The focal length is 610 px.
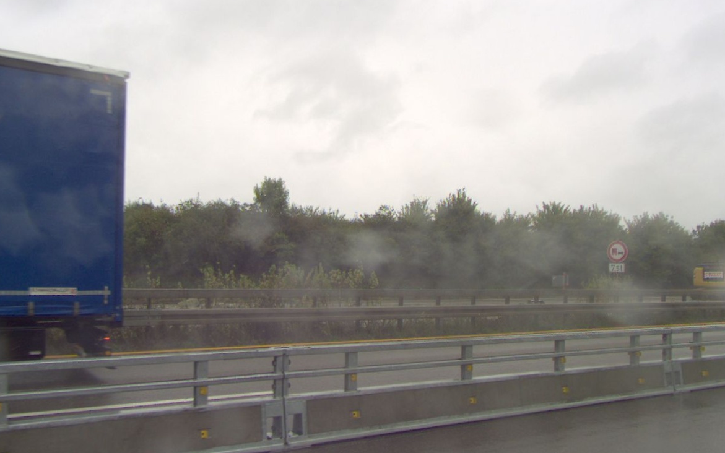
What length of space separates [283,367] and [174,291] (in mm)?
3546

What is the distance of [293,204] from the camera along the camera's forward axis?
47.5 meters

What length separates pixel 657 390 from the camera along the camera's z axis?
8123 millimetres

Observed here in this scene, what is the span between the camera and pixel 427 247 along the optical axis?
4881 centimetres

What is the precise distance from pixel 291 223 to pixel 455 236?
610 inches

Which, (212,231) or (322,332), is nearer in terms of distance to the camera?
(212,231)

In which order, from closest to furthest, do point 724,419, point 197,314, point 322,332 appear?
point 197,314 → point 724,419 → point 322,332

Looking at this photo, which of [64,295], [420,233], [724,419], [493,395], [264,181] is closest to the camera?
[493,395]

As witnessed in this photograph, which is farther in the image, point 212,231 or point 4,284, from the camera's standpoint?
point 212,231

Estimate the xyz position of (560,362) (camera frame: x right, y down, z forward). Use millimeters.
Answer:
(2278, 1535, 7321)

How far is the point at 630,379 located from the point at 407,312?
25.6ft

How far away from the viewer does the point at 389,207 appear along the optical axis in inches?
2000

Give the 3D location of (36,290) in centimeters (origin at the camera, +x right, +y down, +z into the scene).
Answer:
(-401, 74, 707)

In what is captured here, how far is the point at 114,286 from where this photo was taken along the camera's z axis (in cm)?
763

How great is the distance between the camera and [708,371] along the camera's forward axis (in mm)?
9101

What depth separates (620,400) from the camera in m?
8.19

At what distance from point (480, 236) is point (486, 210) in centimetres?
291

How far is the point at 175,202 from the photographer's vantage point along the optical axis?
8.13m

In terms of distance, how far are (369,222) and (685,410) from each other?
40913 mm

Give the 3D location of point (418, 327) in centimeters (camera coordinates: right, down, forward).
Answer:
(143, 253, 1593)

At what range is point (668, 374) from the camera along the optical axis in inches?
346

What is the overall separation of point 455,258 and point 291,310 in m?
37.9

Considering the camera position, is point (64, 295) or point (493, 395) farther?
point (64, 295)
